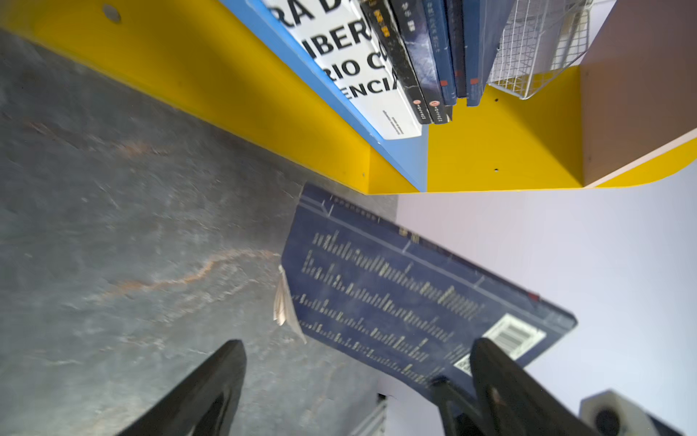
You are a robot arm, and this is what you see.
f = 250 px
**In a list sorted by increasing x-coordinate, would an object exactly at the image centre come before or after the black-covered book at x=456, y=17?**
before

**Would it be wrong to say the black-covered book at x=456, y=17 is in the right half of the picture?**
no

